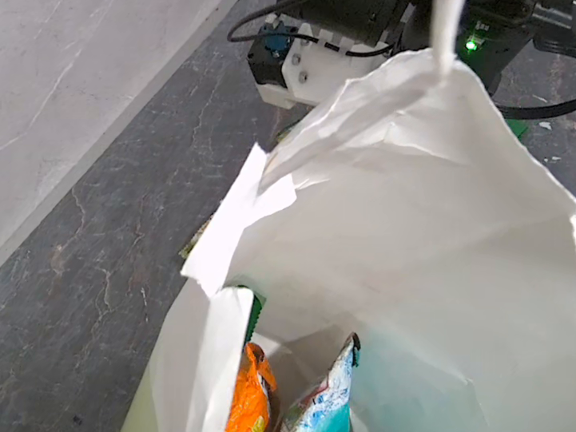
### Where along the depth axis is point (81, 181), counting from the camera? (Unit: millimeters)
539 mm

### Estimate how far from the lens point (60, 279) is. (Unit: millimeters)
463 mm

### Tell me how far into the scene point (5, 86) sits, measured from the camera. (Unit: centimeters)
47.9 cm

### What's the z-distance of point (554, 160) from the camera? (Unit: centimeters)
50.1 cm

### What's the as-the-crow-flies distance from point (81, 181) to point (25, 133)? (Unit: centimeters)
7.0 cm

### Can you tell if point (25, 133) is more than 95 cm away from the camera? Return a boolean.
False

